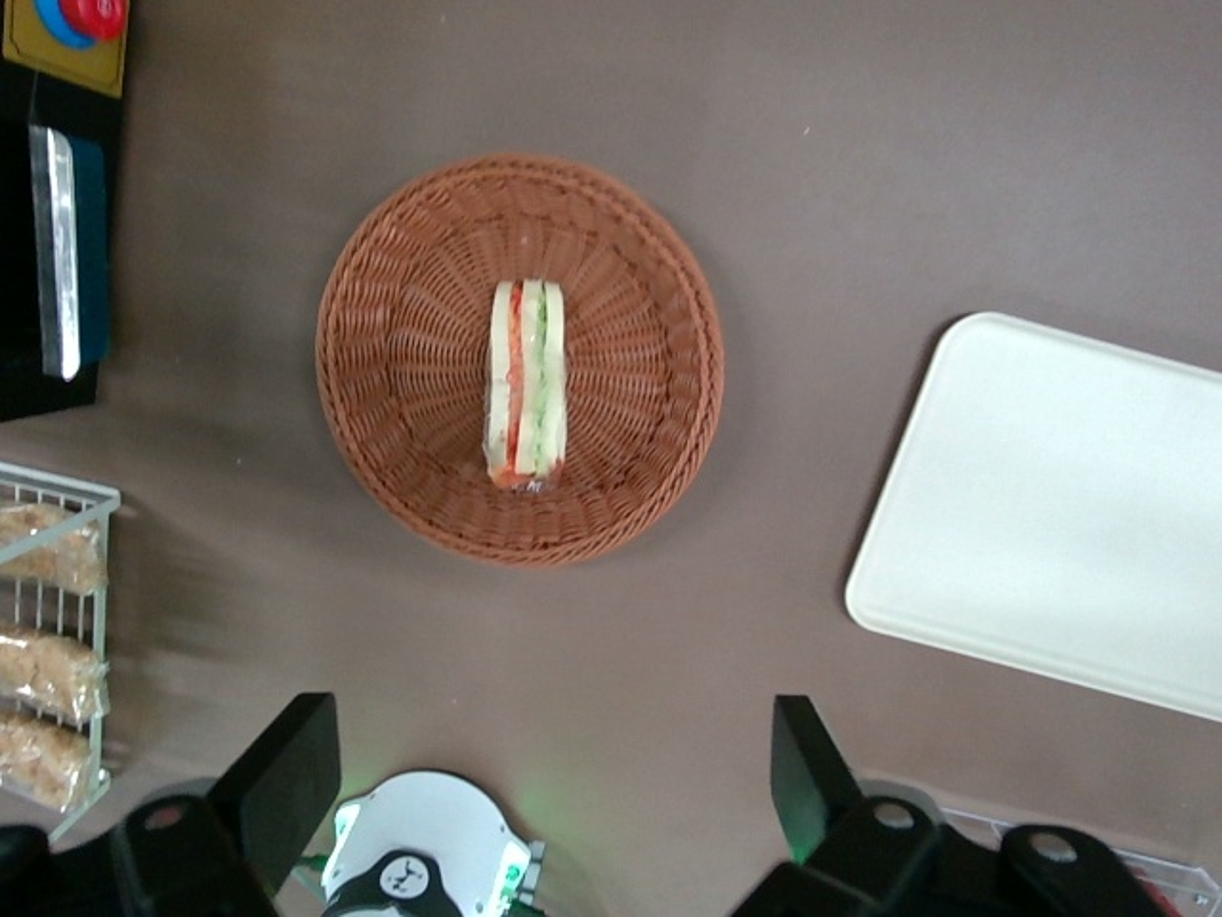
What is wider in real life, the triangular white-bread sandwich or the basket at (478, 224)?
the basket
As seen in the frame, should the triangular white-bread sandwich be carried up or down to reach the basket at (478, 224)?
up
